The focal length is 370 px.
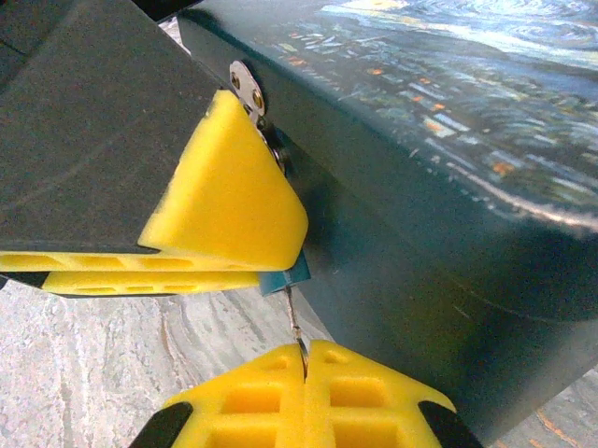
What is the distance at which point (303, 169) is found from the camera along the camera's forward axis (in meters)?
0.10

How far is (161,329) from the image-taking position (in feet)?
0.62

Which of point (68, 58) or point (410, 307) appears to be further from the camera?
point (410, 307)

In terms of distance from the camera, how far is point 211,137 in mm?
68

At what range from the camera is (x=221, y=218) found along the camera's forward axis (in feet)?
0.23

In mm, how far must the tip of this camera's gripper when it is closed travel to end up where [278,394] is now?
24

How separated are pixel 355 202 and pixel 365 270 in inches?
0.83

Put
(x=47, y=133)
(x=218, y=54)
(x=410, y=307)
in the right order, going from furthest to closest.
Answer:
(x=218, y=54)
(x=410, y=307)
(x=47, y=133)

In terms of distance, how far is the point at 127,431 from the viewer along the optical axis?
0.530 feet

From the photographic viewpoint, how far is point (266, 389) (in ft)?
0.23

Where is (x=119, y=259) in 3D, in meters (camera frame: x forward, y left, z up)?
(0.074, 0.037, -0.007)

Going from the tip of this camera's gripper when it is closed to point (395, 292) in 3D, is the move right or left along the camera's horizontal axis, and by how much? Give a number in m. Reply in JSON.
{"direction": "right", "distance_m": 0.022}

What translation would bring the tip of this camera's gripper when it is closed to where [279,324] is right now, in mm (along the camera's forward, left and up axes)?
(78, 11, -12)

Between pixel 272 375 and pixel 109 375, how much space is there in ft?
0.48

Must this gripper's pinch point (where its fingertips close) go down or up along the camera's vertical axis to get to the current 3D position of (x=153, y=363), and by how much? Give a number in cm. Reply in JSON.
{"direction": "down", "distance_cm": 3.3}

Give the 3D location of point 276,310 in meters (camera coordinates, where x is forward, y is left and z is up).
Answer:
(0.176, 0.012, -0.042)

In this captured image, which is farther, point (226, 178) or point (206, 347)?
point (206, 347)

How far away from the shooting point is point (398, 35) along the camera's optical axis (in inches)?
3.55

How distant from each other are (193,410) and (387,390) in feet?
0.12

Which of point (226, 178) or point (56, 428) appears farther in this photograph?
point (56, 428)

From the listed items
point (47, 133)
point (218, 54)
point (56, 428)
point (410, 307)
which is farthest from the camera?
point (56, 428)

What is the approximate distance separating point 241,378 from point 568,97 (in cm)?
7.9

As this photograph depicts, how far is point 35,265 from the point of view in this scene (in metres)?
0.07

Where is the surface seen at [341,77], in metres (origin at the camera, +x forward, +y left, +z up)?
(0.076, -0.009, 0.031)

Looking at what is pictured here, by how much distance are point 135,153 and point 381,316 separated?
0.239ft

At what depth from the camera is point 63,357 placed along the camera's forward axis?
0.20m

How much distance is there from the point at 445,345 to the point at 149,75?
0.260 ft
